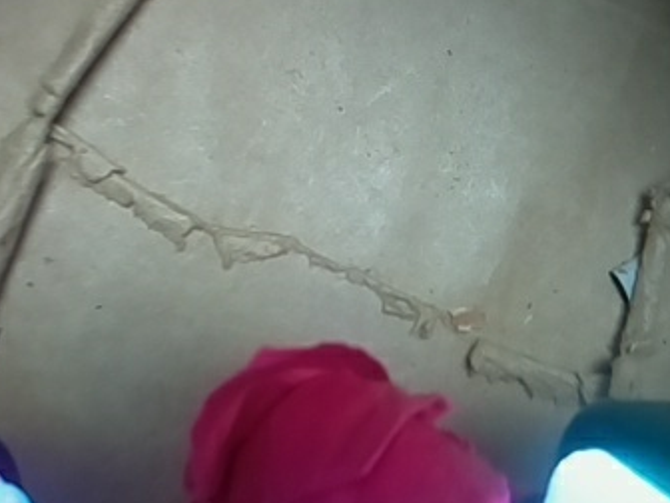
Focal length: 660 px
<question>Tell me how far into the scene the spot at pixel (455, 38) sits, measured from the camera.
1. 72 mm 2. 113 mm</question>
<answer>2. 113 mm</answer>
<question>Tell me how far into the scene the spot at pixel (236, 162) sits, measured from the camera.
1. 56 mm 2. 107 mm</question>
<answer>2. 107 mm</answer>
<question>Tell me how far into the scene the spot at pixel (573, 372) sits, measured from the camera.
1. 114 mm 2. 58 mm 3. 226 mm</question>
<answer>1. 114 mm</answer>
